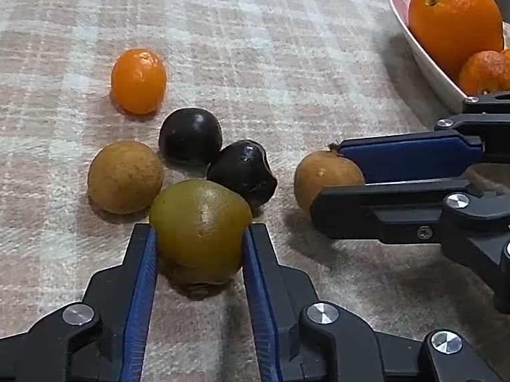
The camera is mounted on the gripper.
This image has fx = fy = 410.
the brown fruit at (x=124, y=182) width (centimeters): 2.6
the small orange fruit at (x=139, y=73) or the brown fruit at (x=124, y=182) farther away: small orange fruit
est. distance the brown fruit at (x=124, y=182) to the small orange fruit at (x=139, y=73) (centimeters): 5.3
the small orange fruit at (x=139, y=73) grip opening (centimeters): 2.3
